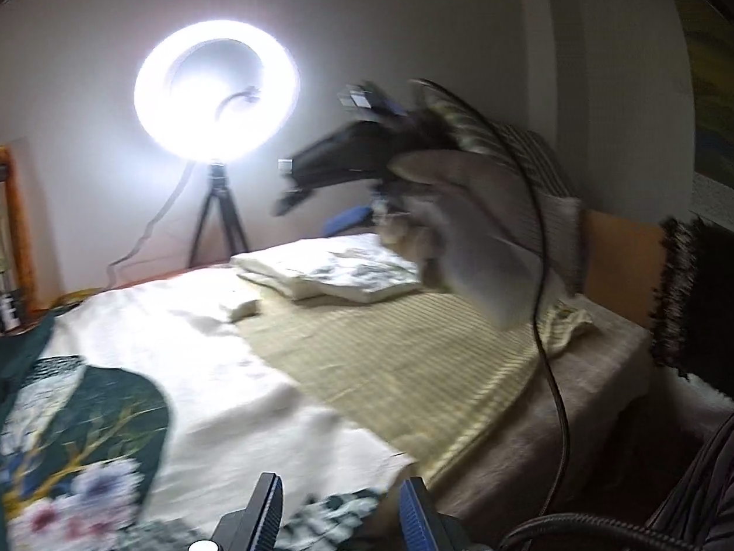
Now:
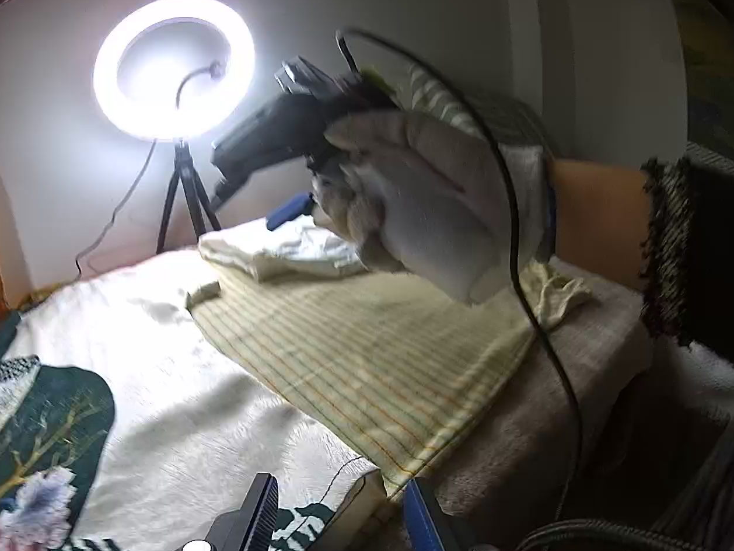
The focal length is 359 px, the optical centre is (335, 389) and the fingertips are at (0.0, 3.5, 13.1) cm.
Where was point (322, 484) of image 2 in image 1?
[370, 474]
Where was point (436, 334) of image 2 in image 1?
[455, 358]
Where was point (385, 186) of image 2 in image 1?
[443, 219]
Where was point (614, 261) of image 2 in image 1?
[630, 302]
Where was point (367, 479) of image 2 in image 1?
[407, 471]
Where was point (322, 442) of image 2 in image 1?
[367, 442]
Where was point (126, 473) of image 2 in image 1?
[191, 464]
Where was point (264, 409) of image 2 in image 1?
[312, 415]
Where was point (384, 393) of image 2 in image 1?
[413, 406]
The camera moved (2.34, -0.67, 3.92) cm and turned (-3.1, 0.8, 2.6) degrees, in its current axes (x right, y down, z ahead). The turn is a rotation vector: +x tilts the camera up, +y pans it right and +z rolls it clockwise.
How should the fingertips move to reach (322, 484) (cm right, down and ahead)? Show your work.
Match in image 1: (370, 474)
Lens distortion: small
Corrected for the turn = (370, 474) rotated by (3.1, -0.8, -2.6) degrees = (368, 452)
Shift in x = 368 - 322 = 46 px
Pixels from centre = 368 - 335 = 33 px
Depth = (focal length * move right - pixels from centre * move ahead) / shift = (359 * 2.34 - 33 * 3.92) / 46 = (840.06 - 129.36) / 46 = 710.7 / 46 = 15.5 cm
Right of the camera = (x - centre x) * depth / focal length = (322 - 335) * 15.5 / 359 = -0.6 cm
Down from the camera = (y - centre y) * depth / focal length = (484 - 389) * 15.5 / 359 = 4.1 cm
From the fingertips = (right, down, depth) - fingertips = (-0.6, 4.1, 15.5) - (0.0, 3.5, 13.1) = (-0.6, 0.6, 2.4) cm
Between the fingers? no
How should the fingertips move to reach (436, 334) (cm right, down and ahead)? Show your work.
Match in image 1: (455, 358)
Lens distortion: too large to triangulate
Depth by eye ~ 27.0 cm
Right of the camera ~ 7.8 cm
Down from the camera ~ -4.3 cm
From the fingertips = (right, down, depth) - fingertips = (7.8, -4.3, 27.0) - (0.0, 3.5, 13.1) = (7.8, -7.8, 13.9) cm
Between the fingers? no
